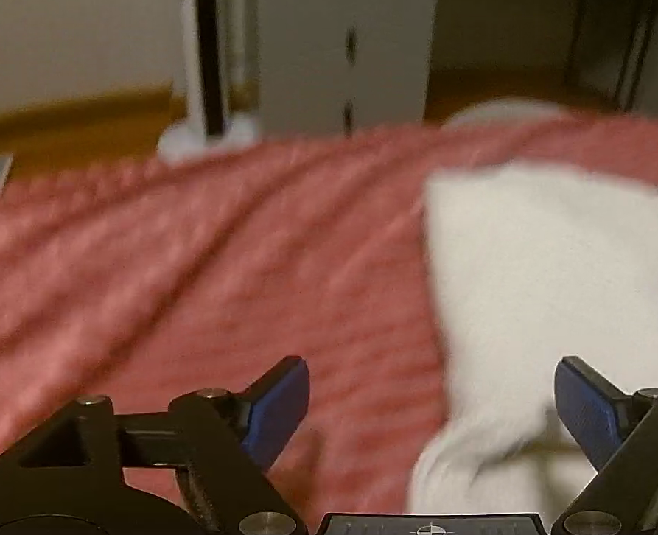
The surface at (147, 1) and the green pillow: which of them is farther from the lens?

No green pillow in view

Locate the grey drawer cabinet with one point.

(347, 40)

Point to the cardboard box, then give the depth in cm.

Not in the image

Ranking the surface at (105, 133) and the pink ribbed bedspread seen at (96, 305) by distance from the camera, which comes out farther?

surface at (105, 133)

